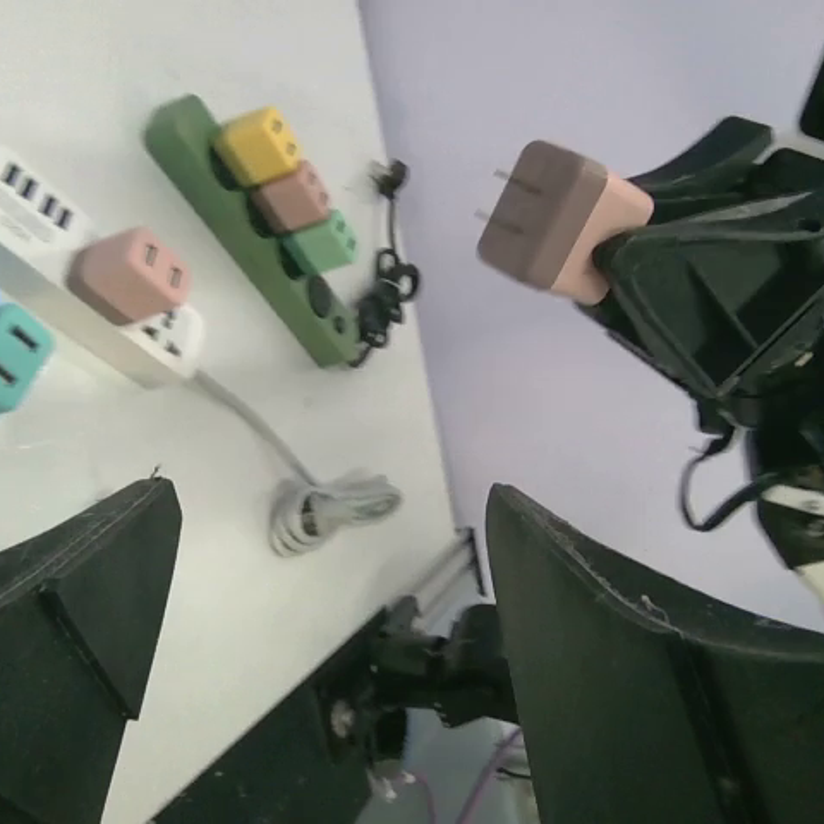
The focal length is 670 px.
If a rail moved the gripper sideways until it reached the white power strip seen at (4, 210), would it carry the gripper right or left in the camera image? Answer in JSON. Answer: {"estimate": "left"}
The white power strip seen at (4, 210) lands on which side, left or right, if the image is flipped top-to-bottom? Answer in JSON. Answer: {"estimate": "left"}
